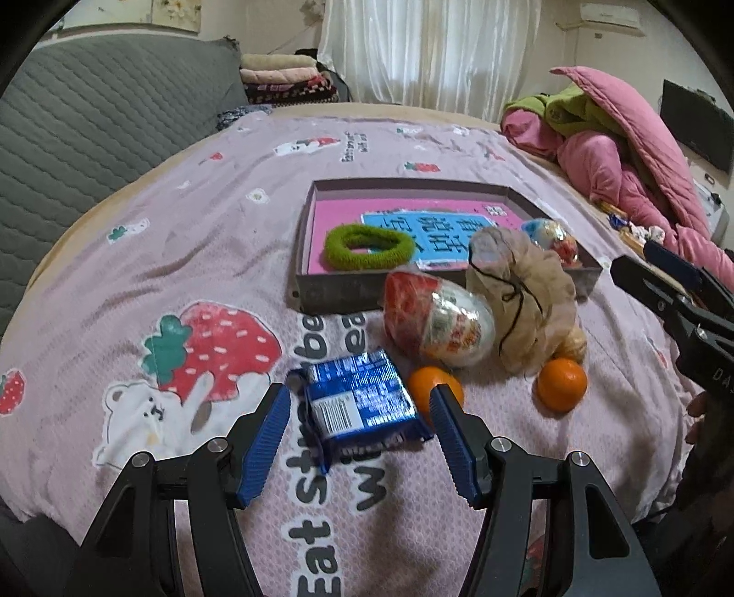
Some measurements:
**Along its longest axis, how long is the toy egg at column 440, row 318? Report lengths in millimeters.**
73mm

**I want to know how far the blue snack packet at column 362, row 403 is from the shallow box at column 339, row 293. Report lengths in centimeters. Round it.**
9cm

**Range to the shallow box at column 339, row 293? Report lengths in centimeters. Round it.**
21cm

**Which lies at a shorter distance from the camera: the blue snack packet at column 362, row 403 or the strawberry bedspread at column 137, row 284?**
the blue snack packet

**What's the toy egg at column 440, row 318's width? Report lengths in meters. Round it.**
0.05m

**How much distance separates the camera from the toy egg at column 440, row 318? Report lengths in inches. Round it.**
6in

